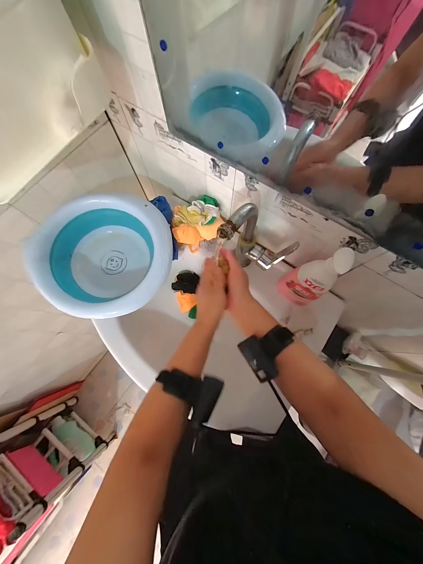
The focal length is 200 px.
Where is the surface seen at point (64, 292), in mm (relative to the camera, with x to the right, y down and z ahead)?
(-323, 23, 449)

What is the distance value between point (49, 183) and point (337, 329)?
0.915 metres

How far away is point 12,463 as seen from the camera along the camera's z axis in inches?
27.16

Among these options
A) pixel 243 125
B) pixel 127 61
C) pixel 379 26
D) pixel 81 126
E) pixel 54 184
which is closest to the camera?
pixel 81 126

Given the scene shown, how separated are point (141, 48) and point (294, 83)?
1.175 m

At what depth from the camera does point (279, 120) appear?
0.588 metres

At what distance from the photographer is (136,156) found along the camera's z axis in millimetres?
575

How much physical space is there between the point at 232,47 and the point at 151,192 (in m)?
0.543

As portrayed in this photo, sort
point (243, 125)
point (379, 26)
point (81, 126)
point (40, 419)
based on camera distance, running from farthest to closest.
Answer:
point (379, 26) > point (40, 419) > point (243, 125) > point (81, 126)

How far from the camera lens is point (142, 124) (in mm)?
450

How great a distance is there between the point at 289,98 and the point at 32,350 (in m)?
1.719

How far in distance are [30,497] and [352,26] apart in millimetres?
2602

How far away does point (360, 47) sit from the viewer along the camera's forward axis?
119.8 cm

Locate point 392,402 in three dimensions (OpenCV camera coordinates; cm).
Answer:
(61.1, 40.7, 68.8)

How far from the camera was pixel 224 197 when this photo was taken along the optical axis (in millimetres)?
488

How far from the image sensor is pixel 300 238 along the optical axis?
441 mm

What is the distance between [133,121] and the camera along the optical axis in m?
0.463

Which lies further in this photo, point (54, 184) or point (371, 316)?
point (371, 316)

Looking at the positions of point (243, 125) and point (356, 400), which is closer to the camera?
point (356, 400)

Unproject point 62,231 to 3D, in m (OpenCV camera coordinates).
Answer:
(-0.342, -0.117, 0.470)

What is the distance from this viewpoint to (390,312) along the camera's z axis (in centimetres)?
46.9

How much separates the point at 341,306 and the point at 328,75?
119.8 cm

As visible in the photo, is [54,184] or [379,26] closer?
[54,184]
